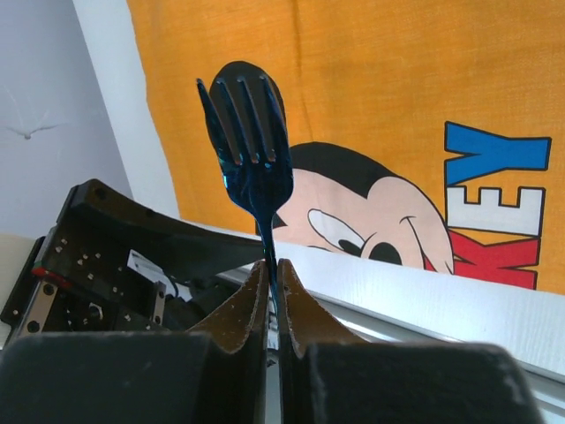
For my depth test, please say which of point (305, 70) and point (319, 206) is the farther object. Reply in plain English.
The farther one is point (319, 206).

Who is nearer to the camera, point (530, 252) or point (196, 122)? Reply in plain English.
The closer one is point (530, 252).

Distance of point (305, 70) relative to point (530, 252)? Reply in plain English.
The distance is about 26.4 cm.

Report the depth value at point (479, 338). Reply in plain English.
35.4 cm, roughly.

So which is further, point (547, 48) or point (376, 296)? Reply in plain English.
Point (376, 296) lies farther out.

